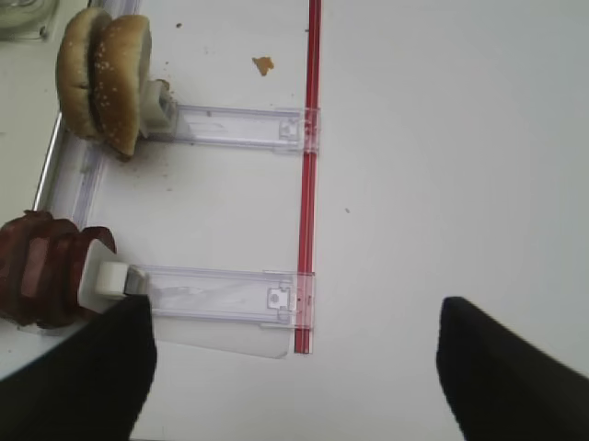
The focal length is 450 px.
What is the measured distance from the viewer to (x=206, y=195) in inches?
13.33

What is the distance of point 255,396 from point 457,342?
0.21 m

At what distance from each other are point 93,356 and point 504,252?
1.010ft

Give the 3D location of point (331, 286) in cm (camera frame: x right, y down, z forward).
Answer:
(2.4, 5.6, 31.6)

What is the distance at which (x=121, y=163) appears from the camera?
1.134 ft

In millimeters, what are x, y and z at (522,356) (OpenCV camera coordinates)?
(43, 28, 86)

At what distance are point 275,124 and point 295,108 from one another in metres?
0.02

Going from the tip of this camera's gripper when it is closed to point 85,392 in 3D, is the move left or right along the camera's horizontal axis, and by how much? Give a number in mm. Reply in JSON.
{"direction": "left", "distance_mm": 39}

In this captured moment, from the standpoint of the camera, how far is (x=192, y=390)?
0.29 metres

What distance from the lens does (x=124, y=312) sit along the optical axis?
105mm

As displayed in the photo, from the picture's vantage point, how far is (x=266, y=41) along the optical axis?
39.4 centimetres

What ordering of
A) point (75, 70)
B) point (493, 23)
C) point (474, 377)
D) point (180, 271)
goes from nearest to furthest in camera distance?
point (474, 377)
point (75, 70)
point (180, 271)
point (493, 23)

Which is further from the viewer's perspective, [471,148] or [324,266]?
[471,148]

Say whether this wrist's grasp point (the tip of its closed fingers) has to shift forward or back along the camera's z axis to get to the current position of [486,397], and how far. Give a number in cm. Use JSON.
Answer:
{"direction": "back", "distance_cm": 2.6}

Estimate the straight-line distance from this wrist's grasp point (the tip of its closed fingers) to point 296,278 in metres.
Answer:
0.20

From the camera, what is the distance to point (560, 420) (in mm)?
68

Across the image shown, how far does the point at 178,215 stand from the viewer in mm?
332

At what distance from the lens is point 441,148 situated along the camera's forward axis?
0.36m

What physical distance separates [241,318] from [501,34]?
33.3cm

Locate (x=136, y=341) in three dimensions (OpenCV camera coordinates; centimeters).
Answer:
(-3.8, 3.2, 10.7)

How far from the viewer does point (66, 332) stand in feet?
0.99

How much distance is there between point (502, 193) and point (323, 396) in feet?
0.66

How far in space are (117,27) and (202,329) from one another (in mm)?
200

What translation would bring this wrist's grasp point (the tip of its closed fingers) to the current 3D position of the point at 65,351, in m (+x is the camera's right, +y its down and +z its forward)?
(-0.045, -0.005, -0.031)

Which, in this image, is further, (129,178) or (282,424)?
(129,178)

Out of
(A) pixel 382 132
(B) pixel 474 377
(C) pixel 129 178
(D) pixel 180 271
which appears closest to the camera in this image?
(B) pixel 474 377
